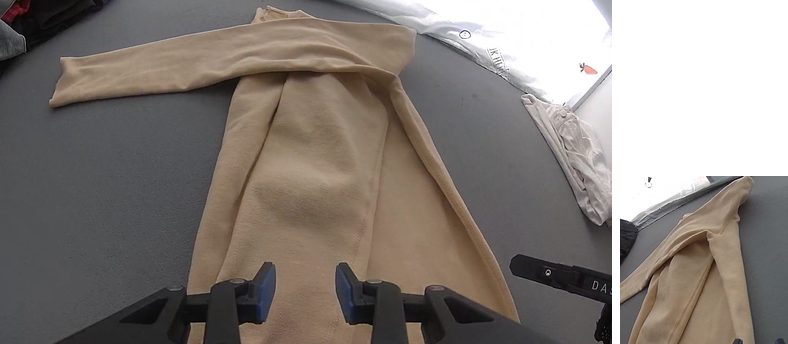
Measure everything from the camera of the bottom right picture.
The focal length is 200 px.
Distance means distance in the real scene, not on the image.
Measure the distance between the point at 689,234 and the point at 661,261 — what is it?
7.2cm

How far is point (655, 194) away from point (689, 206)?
0.671 feet

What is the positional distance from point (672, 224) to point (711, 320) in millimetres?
372

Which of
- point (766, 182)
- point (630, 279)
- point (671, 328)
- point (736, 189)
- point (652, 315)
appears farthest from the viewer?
point (630, 279)

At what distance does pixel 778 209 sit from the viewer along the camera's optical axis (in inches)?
13.06

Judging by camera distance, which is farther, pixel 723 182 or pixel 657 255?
pixel 723 182

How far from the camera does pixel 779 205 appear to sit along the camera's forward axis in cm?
33.9

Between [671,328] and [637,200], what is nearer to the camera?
[671,328]

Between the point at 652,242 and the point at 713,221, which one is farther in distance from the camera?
the point at 652,242

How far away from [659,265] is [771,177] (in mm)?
320

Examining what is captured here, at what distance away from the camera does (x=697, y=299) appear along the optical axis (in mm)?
290

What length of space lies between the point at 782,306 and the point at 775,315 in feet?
0.045

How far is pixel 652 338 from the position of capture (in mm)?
278

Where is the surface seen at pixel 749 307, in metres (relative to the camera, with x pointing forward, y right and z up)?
(0.233, 0.055, -0.057)

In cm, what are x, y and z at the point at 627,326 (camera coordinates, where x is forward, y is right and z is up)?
(38.0, -16.6, -12.6)

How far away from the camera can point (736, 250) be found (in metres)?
0.300

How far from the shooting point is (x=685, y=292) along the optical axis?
29.7 centimetres

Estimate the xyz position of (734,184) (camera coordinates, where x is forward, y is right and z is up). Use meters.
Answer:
(0.371, 0.052, 0.149)

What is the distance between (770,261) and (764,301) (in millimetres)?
63

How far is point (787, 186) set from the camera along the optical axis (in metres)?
0.372

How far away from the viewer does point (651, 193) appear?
70.6 cm

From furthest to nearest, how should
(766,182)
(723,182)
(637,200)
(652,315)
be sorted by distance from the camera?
(637,200), (723,182), (766,182), (652,315)

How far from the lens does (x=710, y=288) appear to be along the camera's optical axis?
0.289m
